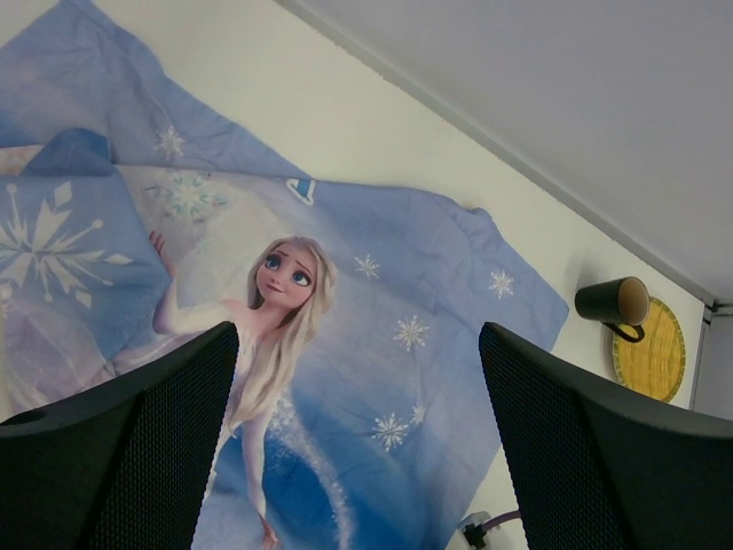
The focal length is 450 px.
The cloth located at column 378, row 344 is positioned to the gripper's right.
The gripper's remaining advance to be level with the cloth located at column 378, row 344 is 19 cm.
